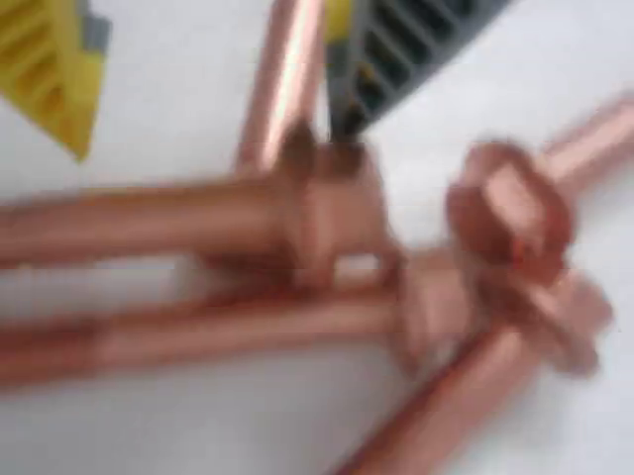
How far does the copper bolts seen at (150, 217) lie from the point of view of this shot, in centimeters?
I'd estimate 12.0 centimeters.
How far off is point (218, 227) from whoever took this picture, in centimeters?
About 12.1 centimeters.
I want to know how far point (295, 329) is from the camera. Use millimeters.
Its depth is about 142 millimeters.
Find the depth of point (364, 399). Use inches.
The depth is 6.8 inches.
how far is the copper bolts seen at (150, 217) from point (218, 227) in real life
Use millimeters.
Around 18 millimeters, point to point.
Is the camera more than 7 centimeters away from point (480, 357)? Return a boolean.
true
